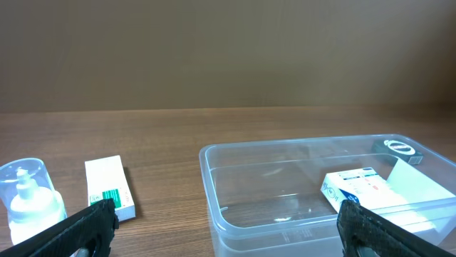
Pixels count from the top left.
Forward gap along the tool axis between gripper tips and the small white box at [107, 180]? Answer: approx. 0.184 meters
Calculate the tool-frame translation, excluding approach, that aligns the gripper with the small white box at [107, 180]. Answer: left: 0.169 meters, down: 0.133 meters
